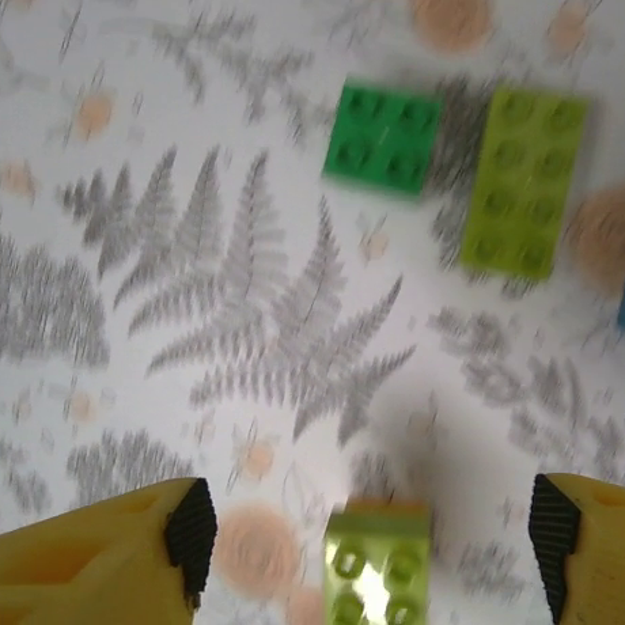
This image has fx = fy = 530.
Q1. If the image were rotated by two quarter turns, would the light green brick at <533, 135> sit on the right or left?
A1. left

Q2. Want the light green brick at <533, 135> farther from the image centre? Push it from which side, left or right?
A2. left

